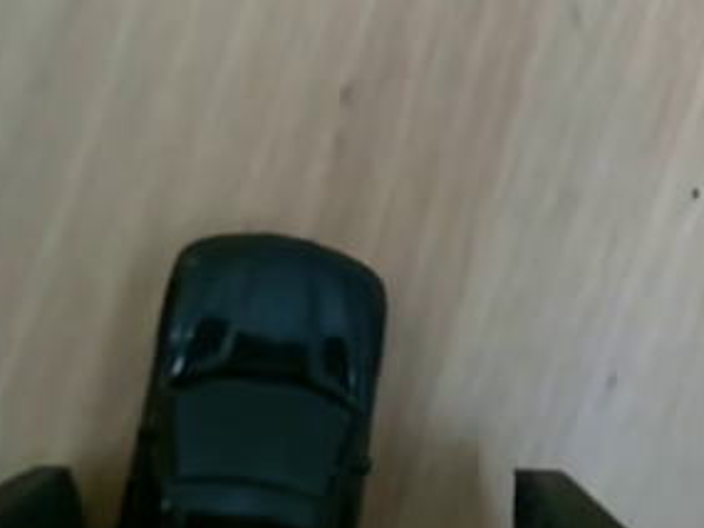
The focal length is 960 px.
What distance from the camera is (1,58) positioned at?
130 millimetres

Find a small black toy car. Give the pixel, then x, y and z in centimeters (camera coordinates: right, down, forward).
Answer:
(246, 489), at (-1.2, 2.5, 10.8)

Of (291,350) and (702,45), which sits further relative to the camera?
(702,45)

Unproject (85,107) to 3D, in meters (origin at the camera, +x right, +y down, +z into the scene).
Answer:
(-0.036, -0.021, 0.130)

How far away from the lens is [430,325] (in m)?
0.13

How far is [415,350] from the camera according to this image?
133mm

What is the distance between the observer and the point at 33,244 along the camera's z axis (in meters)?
0.13

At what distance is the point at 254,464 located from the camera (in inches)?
4.30

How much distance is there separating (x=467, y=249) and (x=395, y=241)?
10 mm

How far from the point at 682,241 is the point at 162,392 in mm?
77

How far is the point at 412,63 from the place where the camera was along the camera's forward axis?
0.14 m

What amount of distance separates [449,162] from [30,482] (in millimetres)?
68

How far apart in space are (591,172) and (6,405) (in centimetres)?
8.6

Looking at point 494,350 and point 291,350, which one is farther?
point 494,350

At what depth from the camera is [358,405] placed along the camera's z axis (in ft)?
0.38

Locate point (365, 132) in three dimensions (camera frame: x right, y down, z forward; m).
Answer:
(0.002, -0.018, 0.135)

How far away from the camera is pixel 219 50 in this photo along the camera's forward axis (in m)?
0.13
